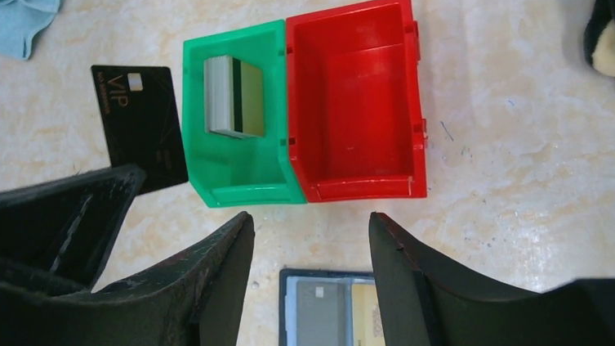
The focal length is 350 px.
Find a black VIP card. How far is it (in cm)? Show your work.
Position in the image: (138, 123)
Edge pixels: (130, 66), (154, 191)
Apparent size = √((154 - 130)² + (191 - 66)²) = 127 px
Actual size ≈ 8.1 cm
Depth = focal length × actual size / apparent size = 350 × 8.1 / 127 = 22.3 cm
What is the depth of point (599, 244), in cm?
31.3
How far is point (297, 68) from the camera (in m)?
0.339
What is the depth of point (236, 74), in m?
0.395
